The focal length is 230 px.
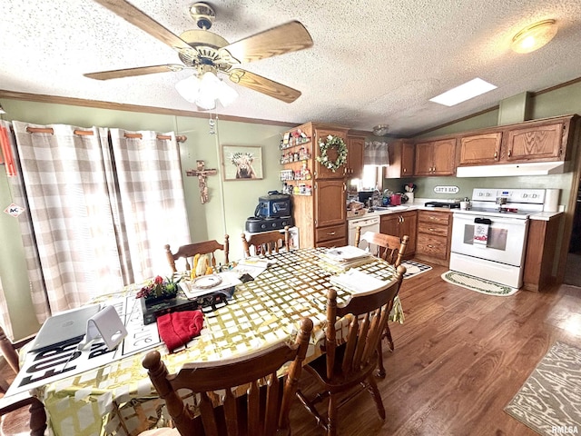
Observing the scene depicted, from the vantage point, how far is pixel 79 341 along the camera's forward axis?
96cm

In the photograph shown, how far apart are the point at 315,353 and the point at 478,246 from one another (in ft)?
10.5

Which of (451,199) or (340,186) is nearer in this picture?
(340,186)

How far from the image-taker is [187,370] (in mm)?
590

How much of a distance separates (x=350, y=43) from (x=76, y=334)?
2.38 meters

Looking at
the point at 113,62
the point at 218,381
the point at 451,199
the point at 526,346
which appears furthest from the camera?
the point at 451,199

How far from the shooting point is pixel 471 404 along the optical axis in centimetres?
146

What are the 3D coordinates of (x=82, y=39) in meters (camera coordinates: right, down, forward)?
(-1.28, -1.10, 1.40)

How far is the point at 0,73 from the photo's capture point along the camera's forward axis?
5.32ft

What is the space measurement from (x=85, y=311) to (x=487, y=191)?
15.9 ft

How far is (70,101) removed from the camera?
2.07m

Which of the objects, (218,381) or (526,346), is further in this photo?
(526,346)

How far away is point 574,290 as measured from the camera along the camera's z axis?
9.32 ft

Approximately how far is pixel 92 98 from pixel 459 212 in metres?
4.55

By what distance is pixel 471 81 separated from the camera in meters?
2.60

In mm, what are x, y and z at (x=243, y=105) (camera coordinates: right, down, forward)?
(-534, -1280, 2602)

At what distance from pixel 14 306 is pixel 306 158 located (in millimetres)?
3151

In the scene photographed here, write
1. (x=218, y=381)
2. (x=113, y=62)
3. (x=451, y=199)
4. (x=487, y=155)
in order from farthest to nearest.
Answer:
(x=451, y=199) → (x=487, y=155) → (x=113, y=62) → (x=218, y=381)

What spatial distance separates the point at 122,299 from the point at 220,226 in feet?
5.68

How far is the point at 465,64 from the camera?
217 cm

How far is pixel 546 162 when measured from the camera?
2.78 m

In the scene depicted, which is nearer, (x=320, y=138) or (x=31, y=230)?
(x=31, y=230)

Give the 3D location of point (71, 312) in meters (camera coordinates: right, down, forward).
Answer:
(-1.12, 0.48, 1.17)
